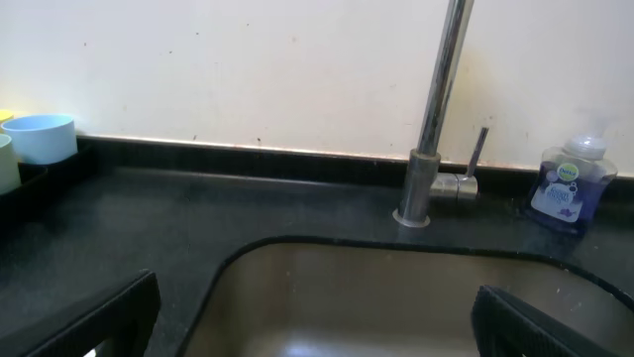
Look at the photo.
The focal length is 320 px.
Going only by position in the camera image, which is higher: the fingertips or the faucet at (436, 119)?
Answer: In the camera image, the faucet at (436, 119) appears higher than the fingertips.
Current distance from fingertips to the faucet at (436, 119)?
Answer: That's about 33.4 centimetres.
